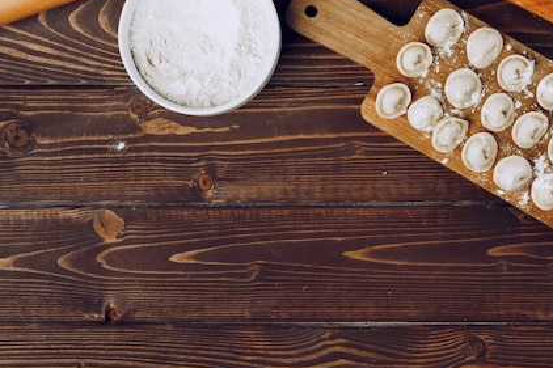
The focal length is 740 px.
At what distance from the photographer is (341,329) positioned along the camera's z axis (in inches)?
29.6

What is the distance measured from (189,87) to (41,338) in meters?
0.31

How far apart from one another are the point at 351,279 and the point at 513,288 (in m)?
0.16

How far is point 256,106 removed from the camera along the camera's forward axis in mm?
745

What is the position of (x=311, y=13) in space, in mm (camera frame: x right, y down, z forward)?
(34, -167, 720)

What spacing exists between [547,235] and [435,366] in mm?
174

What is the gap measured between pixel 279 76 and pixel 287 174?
10 cm

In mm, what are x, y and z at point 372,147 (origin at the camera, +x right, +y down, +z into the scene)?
(97, -37, 735)

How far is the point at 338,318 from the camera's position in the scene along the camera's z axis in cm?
75

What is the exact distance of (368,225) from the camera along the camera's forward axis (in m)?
0.74

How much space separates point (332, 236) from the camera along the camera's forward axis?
2.45 feet

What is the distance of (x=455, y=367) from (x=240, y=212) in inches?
10.6

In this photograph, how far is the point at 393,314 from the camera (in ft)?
2.45

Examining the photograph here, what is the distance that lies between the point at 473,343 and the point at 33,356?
0.45 metres

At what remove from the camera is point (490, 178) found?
0.70 m

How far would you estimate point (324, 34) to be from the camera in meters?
0.72

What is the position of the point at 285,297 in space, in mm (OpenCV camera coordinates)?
(9, 117, 755)

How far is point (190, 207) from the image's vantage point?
2.49 ft
